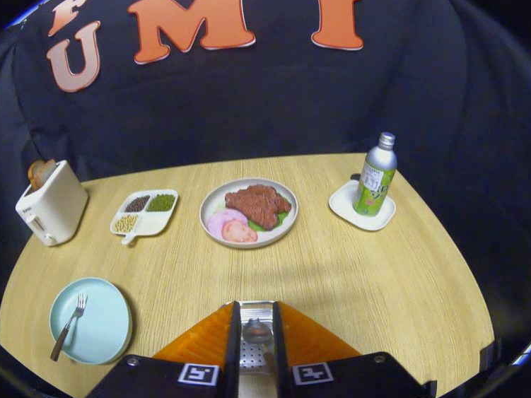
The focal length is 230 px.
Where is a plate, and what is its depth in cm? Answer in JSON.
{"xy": [214, 201], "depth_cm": 52.5}
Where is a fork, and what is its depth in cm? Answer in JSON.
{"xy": [83, 296], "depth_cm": 33.0}
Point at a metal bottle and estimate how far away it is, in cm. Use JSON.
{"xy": [381, 162], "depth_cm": 35.4}
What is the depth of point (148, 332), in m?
0.298
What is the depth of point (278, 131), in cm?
67.6
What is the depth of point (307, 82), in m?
0.547
